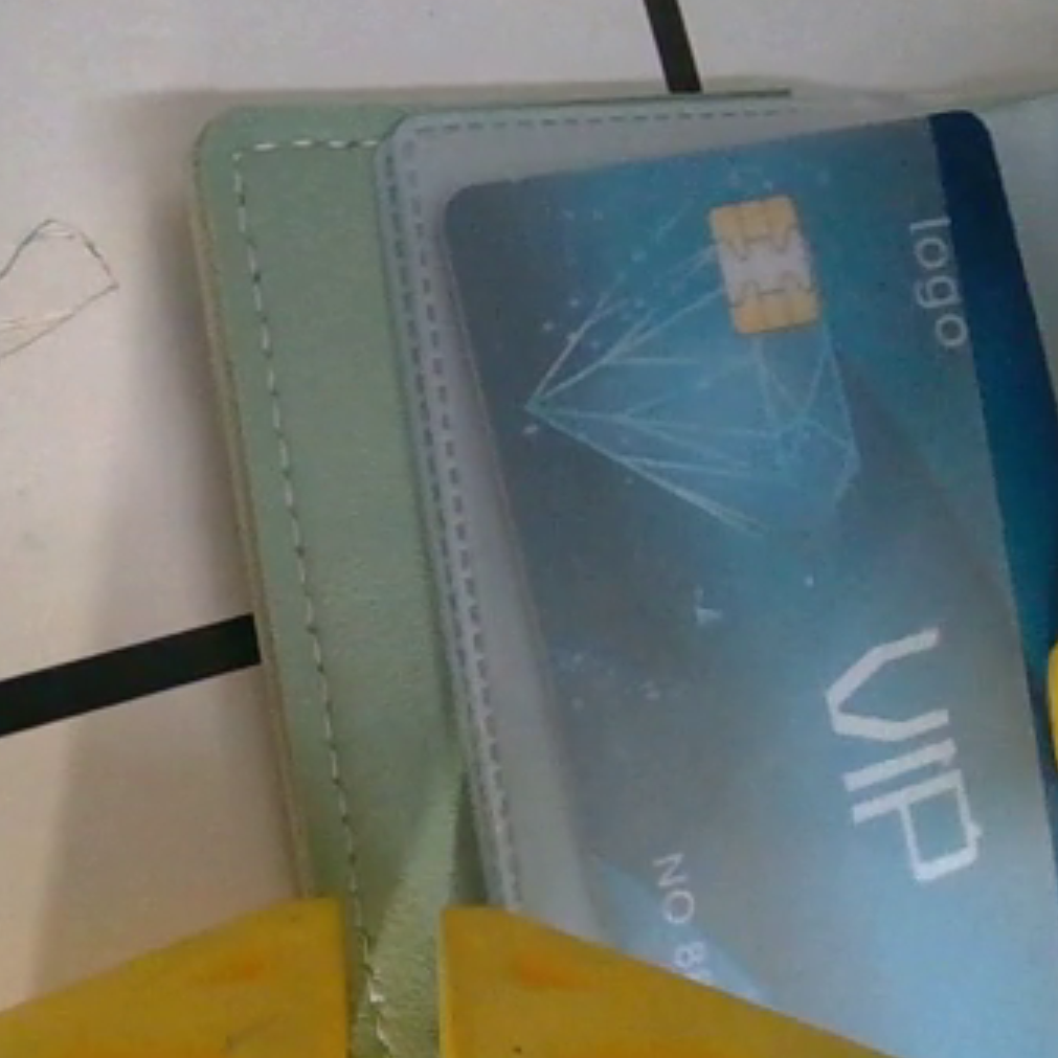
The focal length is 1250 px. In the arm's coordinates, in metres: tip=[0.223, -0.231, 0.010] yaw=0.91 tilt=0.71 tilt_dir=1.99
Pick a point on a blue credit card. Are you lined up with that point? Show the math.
Blue credit card: at (811, 601)
Going straight down, the gripper lands at: (383, 967)
Offset right in the image ≈ 0.034 m
Offset up in the image ≈ 0.028 m
Image right, in the arm's axes = (cos(yaw), sin(yaw)) = (cos(0.91), sin(0.91)) = (0.614, 0.790)
Image up, in the arm's axes = (-sin(yaw), cos(yaw)) = (-0.790, 0.614)
Move = offset right × image right + offset up × image up = 0.034 × (0.614, 0.790) + 0.028 × (-0.790, 0.614) = (-0.001, 0.044) m
Goal = tip + move = (0.223, -0.231) + (-0.001, 0.044) = (0.222, -0.187) m
Length of the move = √((-0.001)² + 0.044²) = 0.044 m
Lined up (within 0.02 m)? 0.044 ≥ 0.02, so no
